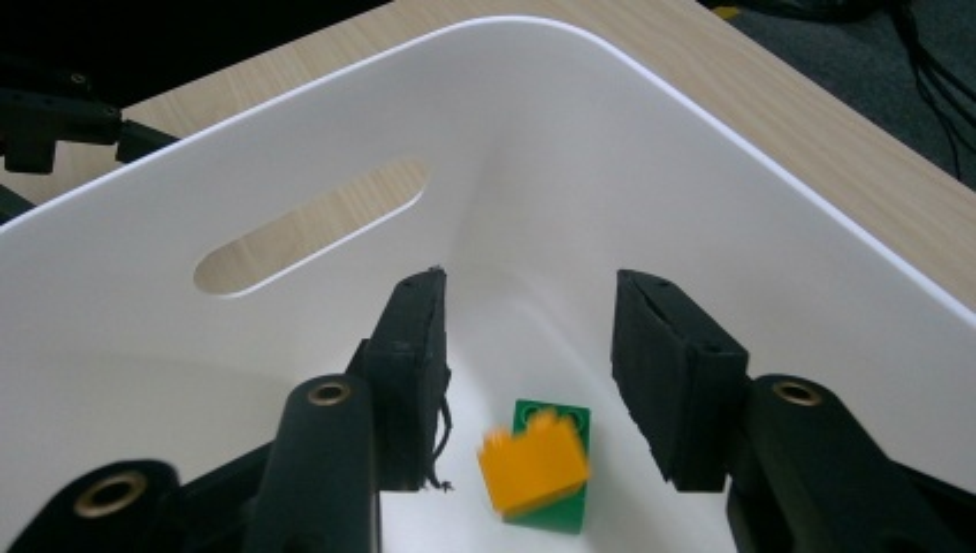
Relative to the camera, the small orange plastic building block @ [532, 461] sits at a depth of 19 cm.
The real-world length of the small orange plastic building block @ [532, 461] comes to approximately 4 cm.
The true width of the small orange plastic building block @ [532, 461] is 3 cm.
